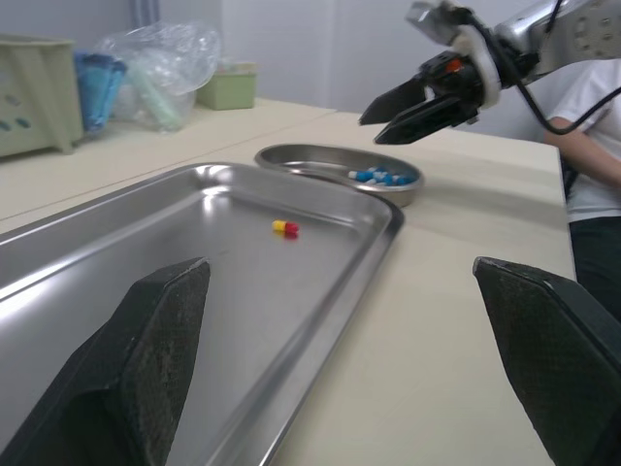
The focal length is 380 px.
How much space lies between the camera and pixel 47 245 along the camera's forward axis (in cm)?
24.4

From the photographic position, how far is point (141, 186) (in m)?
0.31

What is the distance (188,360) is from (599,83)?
45.04 inches

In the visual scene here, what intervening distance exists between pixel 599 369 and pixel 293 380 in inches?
4.33

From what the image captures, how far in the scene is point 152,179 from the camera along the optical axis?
1.079 feet

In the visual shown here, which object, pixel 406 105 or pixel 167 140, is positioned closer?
pixel 406 105

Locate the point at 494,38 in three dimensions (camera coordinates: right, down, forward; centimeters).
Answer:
(15.3, -16.7, 32.5)

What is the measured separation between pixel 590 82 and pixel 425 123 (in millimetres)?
841

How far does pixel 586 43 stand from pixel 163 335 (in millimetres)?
388

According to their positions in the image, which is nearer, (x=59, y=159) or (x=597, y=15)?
(x=597, y=15)

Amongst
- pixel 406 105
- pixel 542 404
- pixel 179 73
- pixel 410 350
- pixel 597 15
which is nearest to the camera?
pixel 542 404

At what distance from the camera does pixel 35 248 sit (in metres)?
0.24

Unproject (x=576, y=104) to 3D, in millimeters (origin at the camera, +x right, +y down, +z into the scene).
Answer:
(636, -314, 923)

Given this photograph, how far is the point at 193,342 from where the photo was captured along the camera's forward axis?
0.09m

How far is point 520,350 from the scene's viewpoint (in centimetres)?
8.1

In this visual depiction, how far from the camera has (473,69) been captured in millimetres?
312

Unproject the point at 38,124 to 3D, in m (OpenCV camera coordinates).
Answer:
(-0.307, -0.121, 0.419)

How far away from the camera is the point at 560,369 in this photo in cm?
6.9

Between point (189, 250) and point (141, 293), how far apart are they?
0.20 meters

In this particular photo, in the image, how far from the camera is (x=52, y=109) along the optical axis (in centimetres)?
41.9

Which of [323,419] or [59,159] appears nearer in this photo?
[323,419]

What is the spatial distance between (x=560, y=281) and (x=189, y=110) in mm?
613

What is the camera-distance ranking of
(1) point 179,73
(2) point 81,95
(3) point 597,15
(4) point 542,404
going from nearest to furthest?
1. (4) point 542,404
2. (3) point 597,15
3. (2) point 81,95
4. (1) point 179,73
